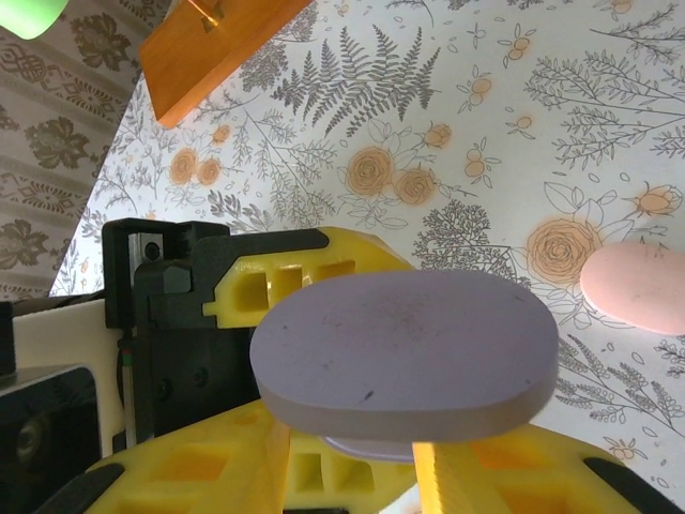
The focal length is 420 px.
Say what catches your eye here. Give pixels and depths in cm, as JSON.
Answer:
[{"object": "pink case", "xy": [638, 281], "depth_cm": 20.6}]

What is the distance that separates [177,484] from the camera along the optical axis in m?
0.059

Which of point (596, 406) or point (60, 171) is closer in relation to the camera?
point (596, 406)

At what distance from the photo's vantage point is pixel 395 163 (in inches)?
12.35

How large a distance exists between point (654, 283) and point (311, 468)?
0.618 feet

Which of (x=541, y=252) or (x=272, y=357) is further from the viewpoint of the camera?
(x=541, y=252)

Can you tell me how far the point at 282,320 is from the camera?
86 millimetres

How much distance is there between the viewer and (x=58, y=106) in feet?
1.698

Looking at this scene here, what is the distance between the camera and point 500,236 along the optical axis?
26.7 cm

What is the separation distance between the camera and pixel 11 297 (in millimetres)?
547

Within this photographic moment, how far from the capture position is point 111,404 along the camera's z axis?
124 mm

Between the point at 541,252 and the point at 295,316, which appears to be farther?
the point at 541,252

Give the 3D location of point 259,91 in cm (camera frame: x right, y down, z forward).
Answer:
(-8.2, -15.8, 39.8)

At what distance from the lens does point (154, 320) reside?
12.3 cm

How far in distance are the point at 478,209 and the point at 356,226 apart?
0.091 metres

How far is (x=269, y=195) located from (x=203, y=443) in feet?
1.022

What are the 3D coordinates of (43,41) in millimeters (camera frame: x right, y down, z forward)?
(-354, -252, 484)
